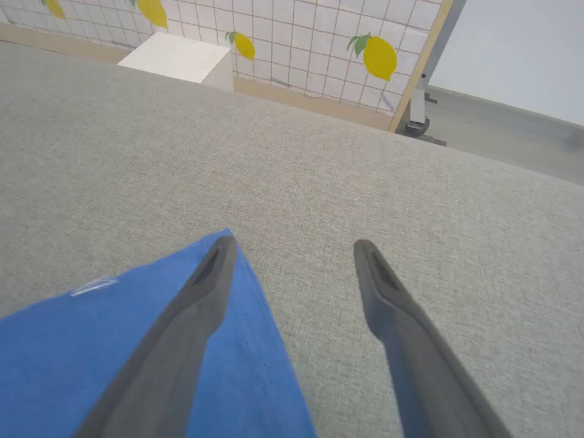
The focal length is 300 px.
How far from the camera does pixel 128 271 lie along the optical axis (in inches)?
6.76

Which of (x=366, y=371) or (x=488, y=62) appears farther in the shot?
(x=488, y=62)

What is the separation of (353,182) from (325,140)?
51 millimetres

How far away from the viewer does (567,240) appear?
22.7 centimetres

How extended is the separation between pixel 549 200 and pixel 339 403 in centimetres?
24.3

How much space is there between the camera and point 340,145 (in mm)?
256

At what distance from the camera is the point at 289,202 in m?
0.214

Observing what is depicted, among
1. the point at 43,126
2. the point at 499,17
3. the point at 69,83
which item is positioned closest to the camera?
the point at 43,126

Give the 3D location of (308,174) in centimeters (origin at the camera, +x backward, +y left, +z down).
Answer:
(-23.2, -1.3, -3.4)

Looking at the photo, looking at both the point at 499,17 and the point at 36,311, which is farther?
the point at 499,17

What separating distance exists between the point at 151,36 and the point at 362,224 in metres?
0.778

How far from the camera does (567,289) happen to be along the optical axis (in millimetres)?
203

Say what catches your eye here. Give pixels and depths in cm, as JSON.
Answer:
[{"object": "garment", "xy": [76, 359], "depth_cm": 14.6}]

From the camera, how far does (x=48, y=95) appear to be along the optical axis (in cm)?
25.2

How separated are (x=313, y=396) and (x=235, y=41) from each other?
0.722 meters

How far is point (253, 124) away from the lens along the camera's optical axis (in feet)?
0.848

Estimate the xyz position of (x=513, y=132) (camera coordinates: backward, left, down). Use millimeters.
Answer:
(-778, -575, -225)

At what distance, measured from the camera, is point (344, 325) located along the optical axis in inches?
6.74
